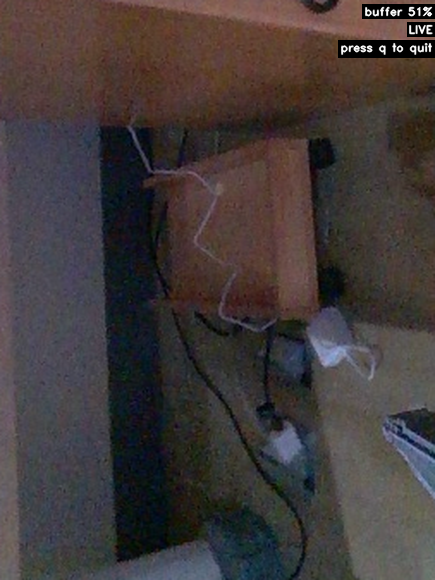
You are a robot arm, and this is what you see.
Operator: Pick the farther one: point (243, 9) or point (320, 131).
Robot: point (320, 131)
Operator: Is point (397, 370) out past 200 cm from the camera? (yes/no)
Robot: no
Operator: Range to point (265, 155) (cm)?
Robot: 93.0
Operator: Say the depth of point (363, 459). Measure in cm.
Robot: 97.4
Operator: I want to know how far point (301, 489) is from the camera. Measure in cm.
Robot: 110.8
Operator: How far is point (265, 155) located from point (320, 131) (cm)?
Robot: 10.2
